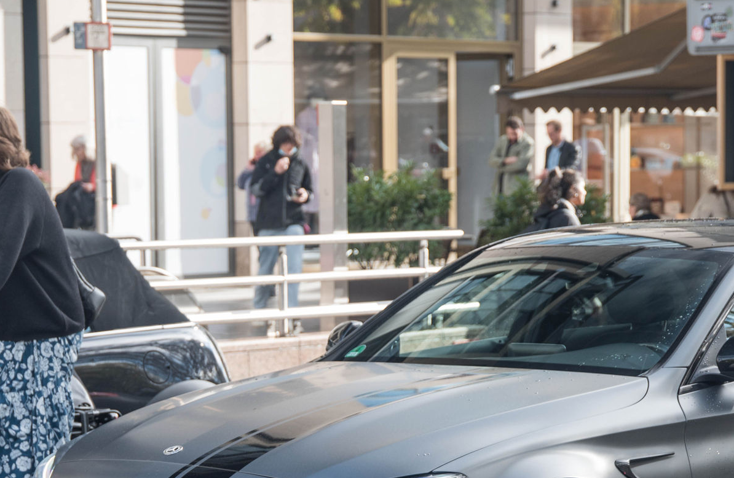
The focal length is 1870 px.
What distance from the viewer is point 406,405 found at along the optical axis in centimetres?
534

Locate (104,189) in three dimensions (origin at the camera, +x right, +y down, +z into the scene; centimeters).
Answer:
(-227, -43, 1643)

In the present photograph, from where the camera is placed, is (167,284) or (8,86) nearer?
(167,284)

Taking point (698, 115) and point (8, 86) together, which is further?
point (698, 115)

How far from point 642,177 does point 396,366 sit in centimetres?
2265

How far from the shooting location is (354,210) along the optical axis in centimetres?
1849

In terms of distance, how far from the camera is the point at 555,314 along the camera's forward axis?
5965mm

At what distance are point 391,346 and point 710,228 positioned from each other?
1.19 metres

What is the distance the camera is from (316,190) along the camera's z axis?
19.8m

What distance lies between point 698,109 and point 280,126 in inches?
174

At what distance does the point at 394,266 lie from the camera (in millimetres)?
16941

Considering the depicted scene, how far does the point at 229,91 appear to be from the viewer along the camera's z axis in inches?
908

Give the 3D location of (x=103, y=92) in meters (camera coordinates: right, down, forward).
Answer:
(-2.24, -1.25, 16.18)

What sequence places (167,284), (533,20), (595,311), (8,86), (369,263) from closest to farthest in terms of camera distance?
1. (595,311)
2. (167,284)
3. (369,263)
4. (8,86)
5. (533,20)

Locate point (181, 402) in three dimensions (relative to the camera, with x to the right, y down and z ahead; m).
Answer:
(-0.58, 0.51, 5.87)

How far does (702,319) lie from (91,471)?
1.90 metres

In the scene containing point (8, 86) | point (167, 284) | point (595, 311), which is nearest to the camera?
point (595, 311)

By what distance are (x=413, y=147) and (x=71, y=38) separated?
5.62 meters

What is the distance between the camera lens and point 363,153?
2441 centimetres

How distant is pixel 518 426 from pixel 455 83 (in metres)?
20.5

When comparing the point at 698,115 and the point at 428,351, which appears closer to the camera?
the point at 428,351

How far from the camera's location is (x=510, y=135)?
2017 centimetres

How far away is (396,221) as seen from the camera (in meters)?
18.5
